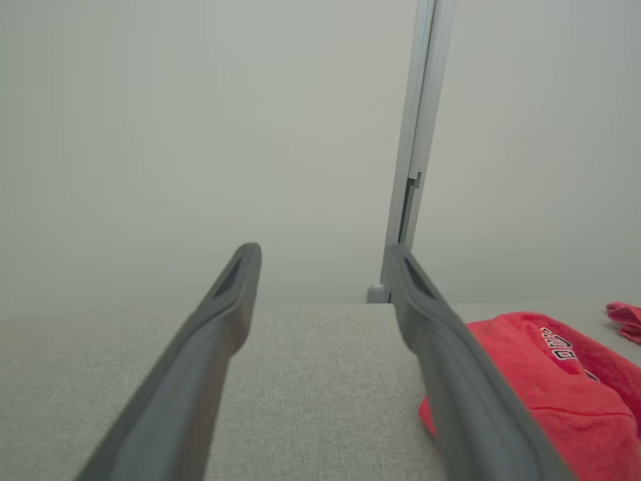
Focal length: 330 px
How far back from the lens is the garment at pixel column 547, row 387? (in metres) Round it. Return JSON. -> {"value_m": 0.21}
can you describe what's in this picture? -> two grey gripper fingers reach out over a light grey textured surface, with red fabric that has lettering on it at the right and a pale wall or panel with a metal post behind.
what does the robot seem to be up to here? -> it looks like it's about to handle the red cloth, maybe to fold or move it, though it hasn't grabbed it yet.
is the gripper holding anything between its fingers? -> no, there's nothing between them
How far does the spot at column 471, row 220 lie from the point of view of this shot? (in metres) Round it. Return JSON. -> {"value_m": 0.72}
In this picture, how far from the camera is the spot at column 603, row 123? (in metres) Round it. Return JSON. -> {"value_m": 0.65}
